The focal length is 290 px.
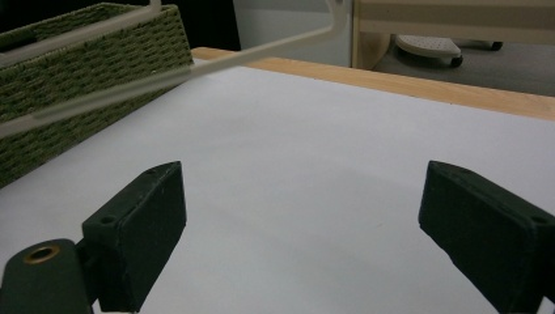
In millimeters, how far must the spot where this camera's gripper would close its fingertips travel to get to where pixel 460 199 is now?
54

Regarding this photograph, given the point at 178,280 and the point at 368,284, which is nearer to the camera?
the point at 368,284

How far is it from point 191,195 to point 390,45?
6.618 feet

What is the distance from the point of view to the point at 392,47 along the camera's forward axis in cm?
193.2

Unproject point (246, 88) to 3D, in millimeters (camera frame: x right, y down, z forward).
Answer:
(-50, -113, 471)

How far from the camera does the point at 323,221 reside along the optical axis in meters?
0.254

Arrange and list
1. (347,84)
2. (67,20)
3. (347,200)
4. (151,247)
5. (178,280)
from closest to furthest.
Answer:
(151,247) < (178,280) < (347,200) < (347,84) < (67,20)

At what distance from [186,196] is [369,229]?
0.185m

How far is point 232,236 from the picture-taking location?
10.08 inches

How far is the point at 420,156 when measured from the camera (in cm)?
29.9

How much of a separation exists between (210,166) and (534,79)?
5.929ft

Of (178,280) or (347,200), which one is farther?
(347,200)

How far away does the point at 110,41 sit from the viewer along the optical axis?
40.4 cm

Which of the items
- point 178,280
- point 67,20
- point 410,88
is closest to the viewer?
point 178,280

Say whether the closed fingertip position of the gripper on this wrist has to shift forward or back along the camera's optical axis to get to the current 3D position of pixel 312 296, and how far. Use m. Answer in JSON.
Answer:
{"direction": "forward", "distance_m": 0.095}

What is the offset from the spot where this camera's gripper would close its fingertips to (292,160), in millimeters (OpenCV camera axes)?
(9, -2, 210)

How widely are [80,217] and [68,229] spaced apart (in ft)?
0.049

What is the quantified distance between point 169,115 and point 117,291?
0.405 meters

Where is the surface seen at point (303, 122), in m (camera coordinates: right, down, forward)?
(0.034, -0.045, 0.375)

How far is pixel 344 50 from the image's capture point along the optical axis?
148.6 cm

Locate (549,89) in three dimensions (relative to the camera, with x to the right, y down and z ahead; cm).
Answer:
(129.0, -31.8, 134.3)

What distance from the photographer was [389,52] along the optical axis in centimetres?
188.7

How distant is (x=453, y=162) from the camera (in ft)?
0.933

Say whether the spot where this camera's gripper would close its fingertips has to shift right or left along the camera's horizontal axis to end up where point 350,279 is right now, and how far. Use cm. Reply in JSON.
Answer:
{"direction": "right", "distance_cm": 4.6}

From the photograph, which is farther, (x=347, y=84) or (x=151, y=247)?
(x=347, y=84)

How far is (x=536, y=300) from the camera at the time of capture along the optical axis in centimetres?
6.3

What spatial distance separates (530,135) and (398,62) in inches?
65.32
